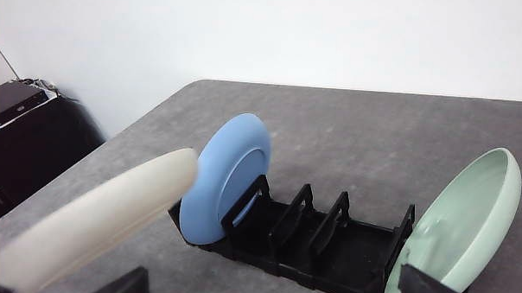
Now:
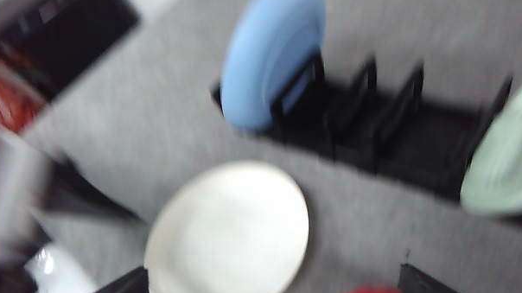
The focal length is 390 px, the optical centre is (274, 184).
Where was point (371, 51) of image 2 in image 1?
[307, 180]
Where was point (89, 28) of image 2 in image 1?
[47, 140]
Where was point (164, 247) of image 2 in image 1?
out of view
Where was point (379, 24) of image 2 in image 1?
[315, 157]
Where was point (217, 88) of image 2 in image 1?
[174, 206]
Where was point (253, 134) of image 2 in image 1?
[205, 248]
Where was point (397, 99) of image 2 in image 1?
[329, 222]
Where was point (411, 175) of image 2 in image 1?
[343, 287]
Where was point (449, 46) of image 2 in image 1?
[370, 178]
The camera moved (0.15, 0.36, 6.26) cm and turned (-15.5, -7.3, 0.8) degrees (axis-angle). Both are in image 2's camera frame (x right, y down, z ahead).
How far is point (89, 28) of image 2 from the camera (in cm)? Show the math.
In image 1: (47, 140)
Lens distortion: small
Without the rotation = (47, 140) rotated by (15.5, 7.3, -0.8) degrees = (96, 37)
Disparity in y = 37 - 28 = 9 px, too small to triangulate
Estimated depth: about 158.0 cm
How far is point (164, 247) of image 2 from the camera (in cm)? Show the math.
In image 1: out of view, so can't triangulate
Estimated depth: about 47.0 cm
